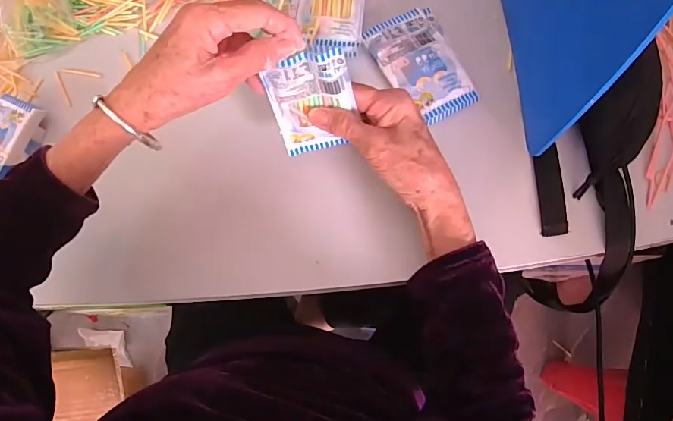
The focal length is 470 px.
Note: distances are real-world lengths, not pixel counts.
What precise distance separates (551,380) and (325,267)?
819 millimetres

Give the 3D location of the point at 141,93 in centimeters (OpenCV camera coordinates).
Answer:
(-11.4, -7.2, 25.5)

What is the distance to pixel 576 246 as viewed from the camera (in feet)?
1.223

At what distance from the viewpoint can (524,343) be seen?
3.170 ft

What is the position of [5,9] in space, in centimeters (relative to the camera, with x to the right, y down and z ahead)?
(-40.0, -26.6, 44.1)

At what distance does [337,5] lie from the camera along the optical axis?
0.429m

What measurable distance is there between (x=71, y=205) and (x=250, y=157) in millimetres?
157

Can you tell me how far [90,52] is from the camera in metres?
0.460

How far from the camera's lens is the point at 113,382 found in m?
0.575

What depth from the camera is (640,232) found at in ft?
1.194

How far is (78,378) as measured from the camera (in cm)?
53.9

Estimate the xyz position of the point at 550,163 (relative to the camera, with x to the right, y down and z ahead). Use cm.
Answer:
(19.2, -4.0, 38.0)

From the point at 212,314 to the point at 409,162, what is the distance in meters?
0.421

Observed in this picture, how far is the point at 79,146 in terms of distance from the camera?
10.49 inches

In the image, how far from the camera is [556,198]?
37.5 centimetres
